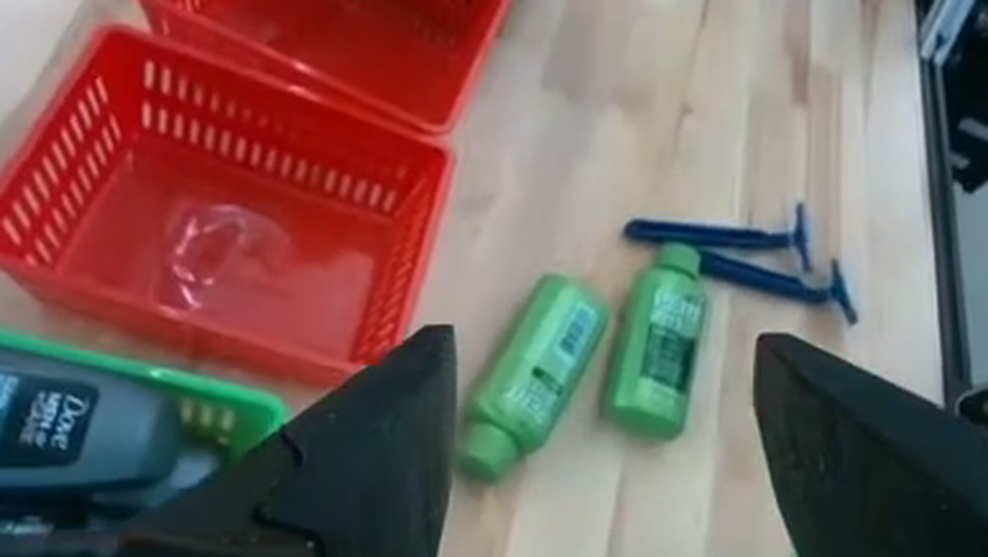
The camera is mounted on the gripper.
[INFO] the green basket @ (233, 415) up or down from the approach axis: Down
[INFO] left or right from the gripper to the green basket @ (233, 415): Left
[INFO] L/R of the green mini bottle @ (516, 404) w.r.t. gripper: Left
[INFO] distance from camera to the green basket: 279 millimetres
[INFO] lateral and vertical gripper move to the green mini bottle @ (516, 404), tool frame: Left 18 millimetres, down 134 millimetres
